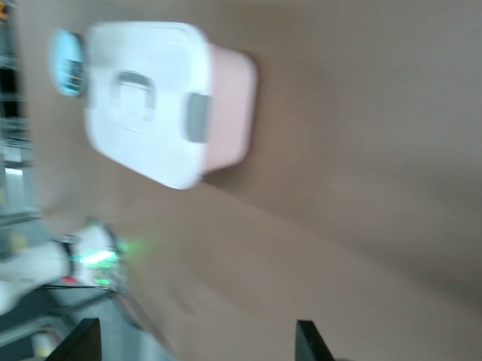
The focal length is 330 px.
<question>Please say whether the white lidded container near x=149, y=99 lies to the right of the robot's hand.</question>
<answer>No</answer>
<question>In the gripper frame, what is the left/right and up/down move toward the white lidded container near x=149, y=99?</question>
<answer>Left by 10.4 cm; up by 18.7 cm</answer>
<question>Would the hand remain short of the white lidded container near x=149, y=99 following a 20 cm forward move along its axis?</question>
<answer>Yes</answer>
